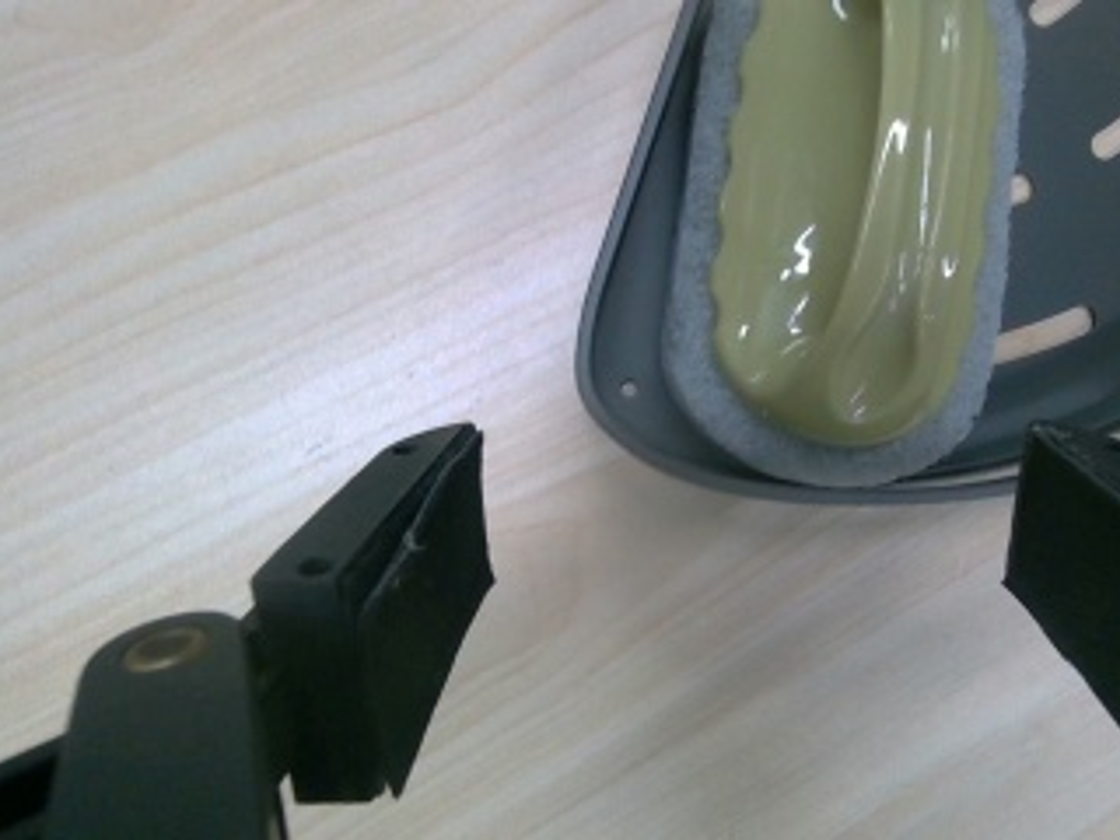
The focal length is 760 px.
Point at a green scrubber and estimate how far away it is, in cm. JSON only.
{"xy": [852, 211], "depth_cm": 15.7}
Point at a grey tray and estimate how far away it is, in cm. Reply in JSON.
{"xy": [638, 334], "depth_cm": 18.1}
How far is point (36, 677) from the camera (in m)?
0.179
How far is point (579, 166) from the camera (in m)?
0.193
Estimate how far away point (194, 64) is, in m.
0.181
